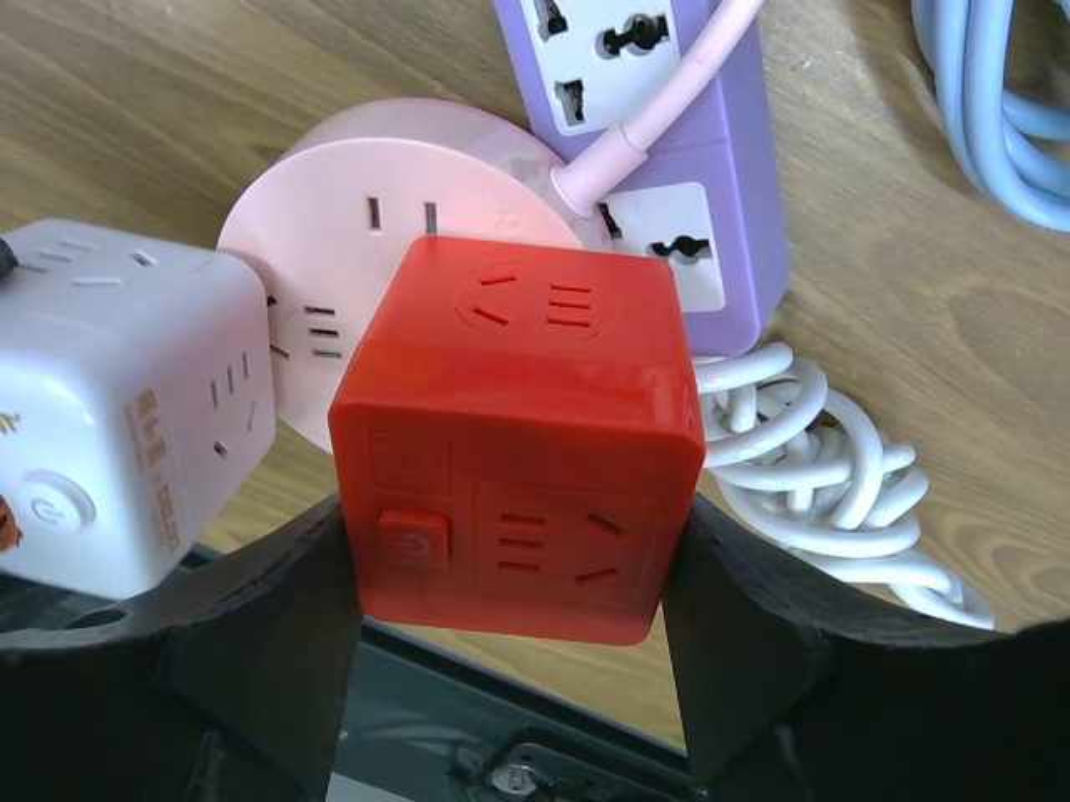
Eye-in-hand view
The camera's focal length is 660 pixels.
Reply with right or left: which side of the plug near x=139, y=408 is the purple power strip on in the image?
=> Right.
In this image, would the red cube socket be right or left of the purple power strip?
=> Left.
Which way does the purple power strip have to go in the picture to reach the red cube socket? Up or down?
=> Down.
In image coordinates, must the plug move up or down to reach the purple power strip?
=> Up.
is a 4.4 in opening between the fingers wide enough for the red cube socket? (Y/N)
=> Y.
